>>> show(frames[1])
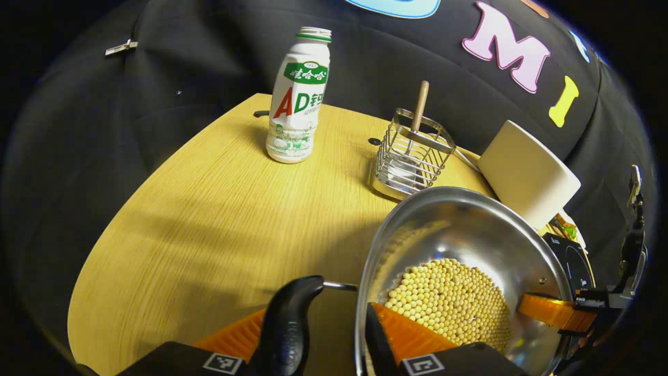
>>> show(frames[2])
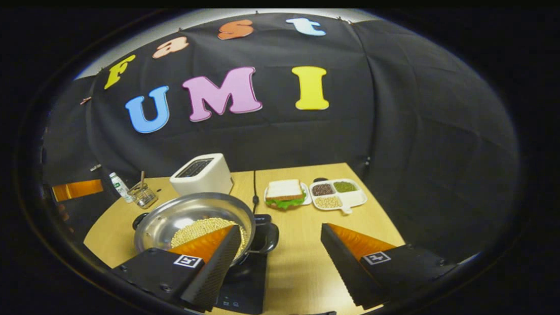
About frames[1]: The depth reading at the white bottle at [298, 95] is 21.4 centimetres.
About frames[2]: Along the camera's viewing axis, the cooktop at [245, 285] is 15.1 centimetres out.
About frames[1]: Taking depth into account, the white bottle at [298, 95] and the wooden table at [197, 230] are 17.9 centimetres apart.
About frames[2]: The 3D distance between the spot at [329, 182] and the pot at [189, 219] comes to 43.9 centimetres.
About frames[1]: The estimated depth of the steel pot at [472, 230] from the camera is 21.0 centimetres.
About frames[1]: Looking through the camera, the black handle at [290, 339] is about 7.4 centimetres away.
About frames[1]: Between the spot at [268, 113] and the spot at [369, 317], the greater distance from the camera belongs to the spot at [268, 113].
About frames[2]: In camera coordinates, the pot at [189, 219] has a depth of 28.5 centimetres.
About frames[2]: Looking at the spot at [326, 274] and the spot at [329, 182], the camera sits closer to the spot at [326, 274].
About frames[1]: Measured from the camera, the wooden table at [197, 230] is 16.9 centimetres away.
